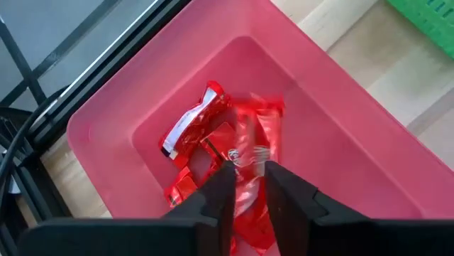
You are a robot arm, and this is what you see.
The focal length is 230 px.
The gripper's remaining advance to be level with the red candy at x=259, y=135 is 0.058 m.
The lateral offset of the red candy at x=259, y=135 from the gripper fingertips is 0.011 m to the right.
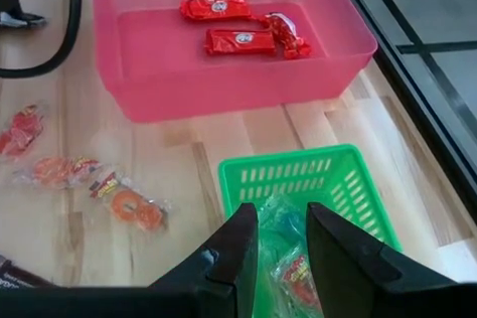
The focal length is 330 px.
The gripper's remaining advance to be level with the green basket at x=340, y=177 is 0.160 m.
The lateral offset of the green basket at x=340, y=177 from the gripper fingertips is 0.058 m to the right.
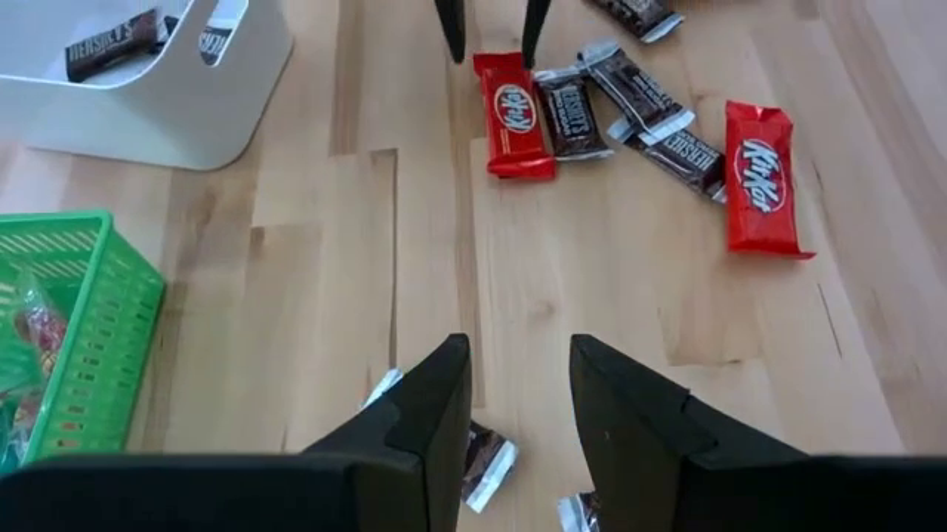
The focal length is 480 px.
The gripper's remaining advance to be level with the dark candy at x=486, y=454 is 0.075 m.
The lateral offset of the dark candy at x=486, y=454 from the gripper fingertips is 0.007 m to the left.
